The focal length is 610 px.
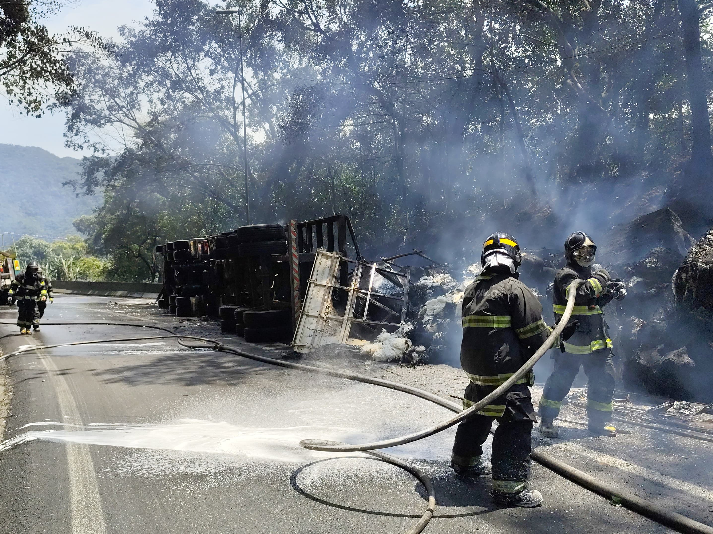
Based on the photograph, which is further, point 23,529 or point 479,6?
point 479,6

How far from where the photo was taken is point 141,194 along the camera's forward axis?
3646cm

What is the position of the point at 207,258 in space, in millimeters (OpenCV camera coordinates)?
(-4543, -246, 18631)

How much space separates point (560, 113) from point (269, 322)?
21.3 metres

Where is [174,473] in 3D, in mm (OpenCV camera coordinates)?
(-1354, 1536, 4535)

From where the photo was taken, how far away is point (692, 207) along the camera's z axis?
41.3 ft

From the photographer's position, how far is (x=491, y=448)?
4838mm

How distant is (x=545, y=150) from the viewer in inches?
1124

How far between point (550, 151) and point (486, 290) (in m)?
25.7

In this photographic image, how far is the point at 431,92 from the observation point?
89.3 feet

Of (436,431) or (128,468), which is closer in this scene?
(436,431)

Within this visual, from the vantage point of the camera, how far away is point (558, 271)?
540 centimetres

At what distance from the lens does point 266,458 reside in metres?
4.85

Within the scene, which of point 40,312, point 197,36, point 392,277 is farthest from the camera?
point 197,36

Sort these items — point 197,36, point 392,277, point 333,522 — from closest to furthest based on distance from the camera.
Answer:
point 333,522, point 392,277, point 197,36

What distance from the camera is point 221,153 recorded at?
118 feet

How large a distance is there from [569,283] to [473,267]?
19.3 feet

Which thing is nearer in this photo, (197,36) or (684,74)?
(684,74)

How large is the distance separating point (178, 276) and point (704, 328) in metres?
16.2

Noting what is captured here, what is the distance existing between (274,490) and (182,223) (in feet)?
140

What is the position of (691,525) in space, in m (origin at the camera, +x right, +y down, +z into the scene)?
(1.81, 1.40, 3.32)

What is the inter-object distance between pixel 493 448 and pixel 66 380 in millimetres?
6703

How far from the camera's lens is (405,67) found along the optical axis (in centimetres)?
2543
